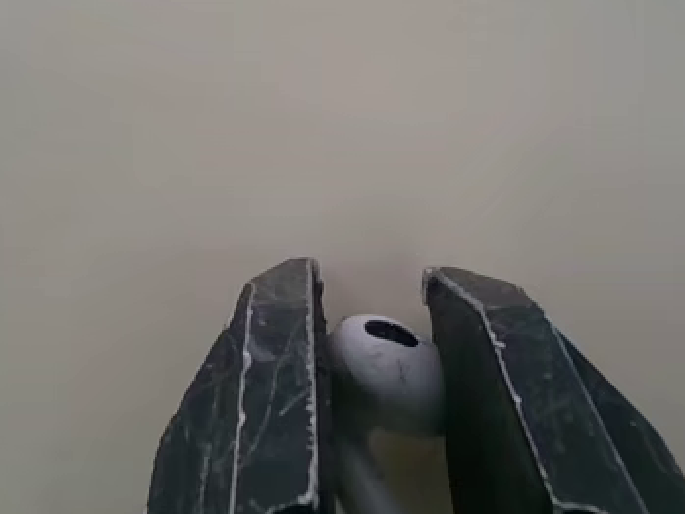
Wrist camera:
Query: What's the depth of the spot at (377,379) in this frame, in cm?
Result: It's about 8.5 cm away.
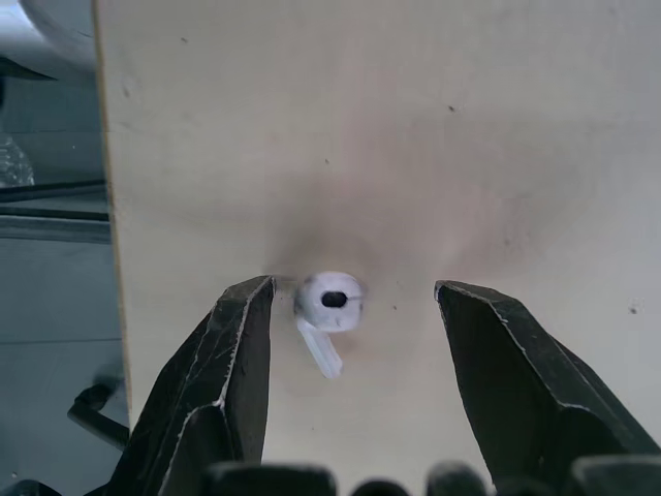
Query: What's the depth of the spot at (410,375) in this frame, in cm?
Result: It's about 11.2 cm away.
